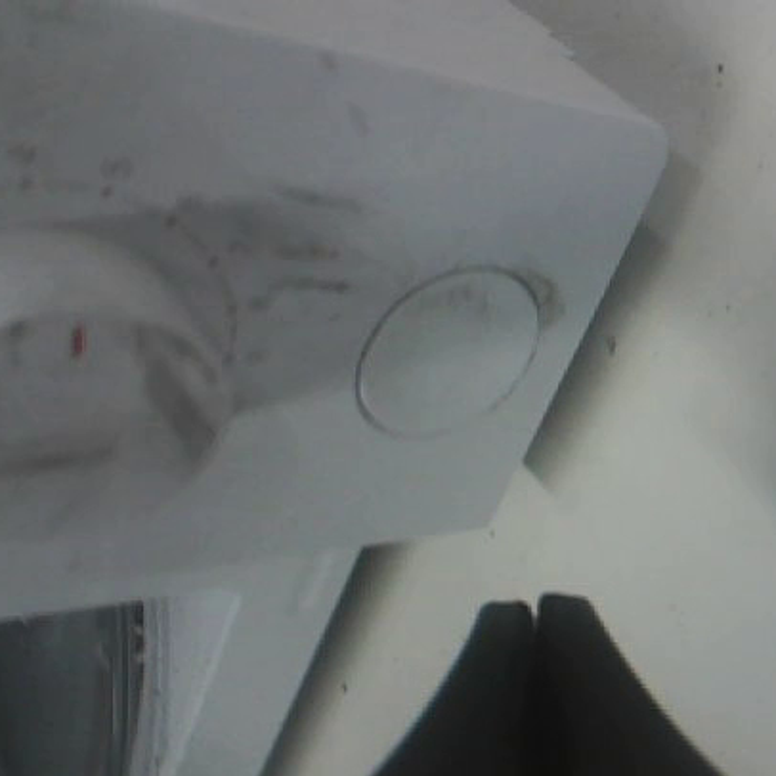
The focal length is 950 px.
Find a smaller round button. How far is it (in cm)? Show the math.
Location: (448, 348)
Opposite edges: (360, 403), (533, 301)
Apparent size = sqrt((533 - 360)^2 + (403 - 301)^2) = 201 px
Physical size ≈ 3.4 cm
Distance = focal length * physical size / apparent size = 950 * 3.4 / 201 = 16.1 cm
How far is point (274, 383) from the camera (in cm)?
14.2
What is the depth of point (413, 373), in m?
0.157
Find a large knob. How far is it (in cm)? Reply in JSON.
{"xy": [31, 402], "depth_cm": 10.5}
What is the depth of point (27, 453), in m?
0.109
